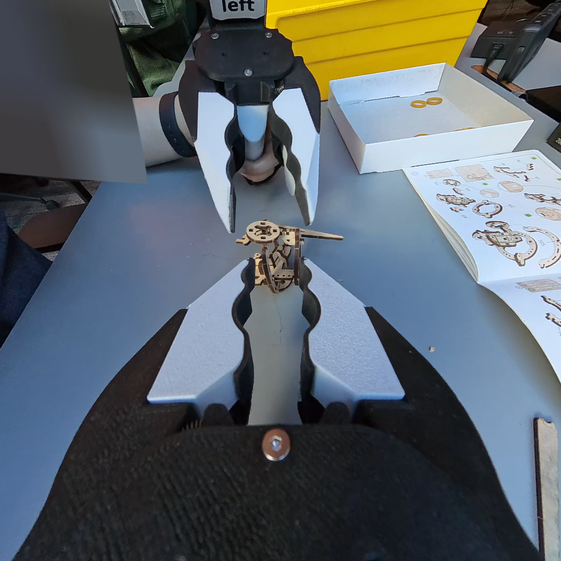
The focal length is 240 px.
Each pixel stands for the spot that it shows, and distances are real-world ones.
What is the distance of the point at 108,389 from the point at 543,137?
45.2cm

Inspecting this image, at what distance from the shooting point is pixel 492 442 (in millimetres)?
127

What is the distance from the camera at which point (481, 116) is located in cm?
29.2

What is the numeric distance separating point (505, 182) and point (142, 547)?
34.5 centimetres

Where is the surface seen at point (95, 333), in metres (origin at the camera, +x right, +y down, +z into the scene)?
(-0.149, 0.043, 0.189)

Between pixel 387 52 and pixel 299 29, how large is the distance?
0.134 meters

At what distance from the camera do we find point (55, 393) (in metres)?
0.166

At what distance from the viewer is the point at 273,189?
271 millimetres

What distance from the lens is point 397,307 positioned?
17.6cm

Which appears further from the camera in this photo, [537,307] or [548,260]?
[548,260]

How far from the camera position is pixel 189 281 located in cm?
20.9

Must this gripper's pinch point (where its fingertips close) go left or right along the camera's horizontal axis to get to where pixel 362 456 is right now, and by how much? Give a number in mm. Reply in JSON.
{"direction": "right", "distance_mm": 18}

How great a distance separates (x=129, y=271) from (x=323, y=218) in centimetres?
19.3

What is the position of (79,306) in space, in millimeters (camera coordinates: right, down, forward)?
(-175, 23, 205)

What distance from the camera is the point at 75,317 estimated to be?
0.199 m

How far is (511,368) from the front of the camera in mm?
146

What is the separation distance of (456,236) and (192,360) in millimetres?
222

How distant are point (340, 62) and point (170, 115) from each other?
0.259 meters

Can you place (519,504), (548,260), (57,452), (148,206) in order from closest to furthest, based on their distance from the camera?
(519,504) → (57,452) → (548,260) → (148,206)

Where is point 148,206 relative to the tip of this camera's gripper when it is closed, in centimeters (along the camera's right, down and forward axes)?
(-15.2, -7.3, 12.2)

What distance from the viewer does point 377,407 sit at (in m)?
0.061

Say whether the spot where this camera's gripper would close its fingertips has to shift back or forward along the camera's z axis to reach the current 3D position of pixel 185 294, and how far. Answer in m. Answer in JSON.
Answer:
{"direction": "forward", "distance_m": 0.048}

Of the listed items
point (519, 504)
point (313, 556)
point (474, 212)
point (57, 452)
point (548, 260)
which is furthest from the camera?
point (474, 212)

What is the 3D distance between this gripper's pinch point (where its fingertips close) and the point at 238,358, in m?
0.089

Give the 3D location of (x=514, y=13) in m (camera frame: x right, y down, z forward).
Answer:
(2.105, -2.401, 2.115)

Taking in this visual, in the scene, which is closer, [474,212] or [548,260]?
[548,260]
